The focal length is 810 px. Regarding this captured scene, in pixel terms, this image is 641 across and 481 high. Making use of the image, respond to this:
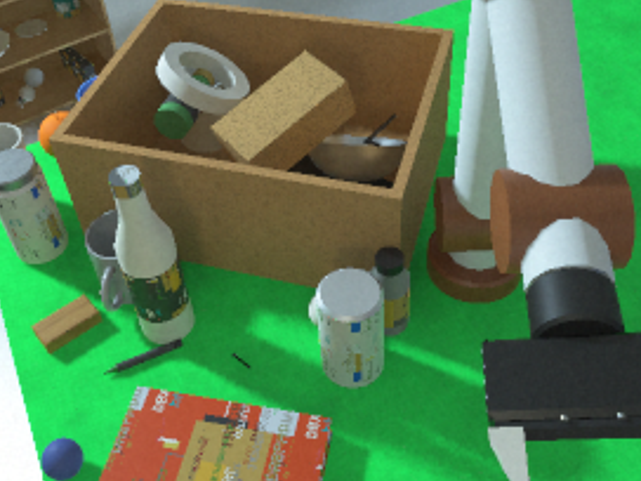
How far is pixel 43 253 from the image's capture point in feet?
3.198

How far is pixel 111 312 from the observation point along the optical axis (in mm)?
905

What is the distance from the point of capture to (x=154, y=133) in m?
1.115

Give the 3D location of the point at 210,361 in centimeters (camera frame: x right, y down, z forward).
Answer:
(-11.9, 13.1, 88.7)

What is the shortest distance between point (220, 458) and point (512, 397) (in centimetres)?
34.3

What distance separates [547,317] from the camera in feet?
1.849

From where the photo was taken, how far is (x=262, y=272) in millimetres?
955

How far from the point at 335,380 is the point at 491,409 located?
327 mm

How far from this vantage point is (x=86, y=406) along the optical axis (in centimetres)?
85.7

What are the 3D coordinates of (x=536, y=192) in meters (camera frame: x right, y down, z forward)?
(0.161, -0.037, 0.610)

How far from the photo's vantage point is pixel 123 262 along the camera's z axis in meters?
0.810

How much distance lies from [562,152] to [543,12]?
0.346ft

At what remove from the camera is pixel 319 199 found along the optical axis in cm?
83.3
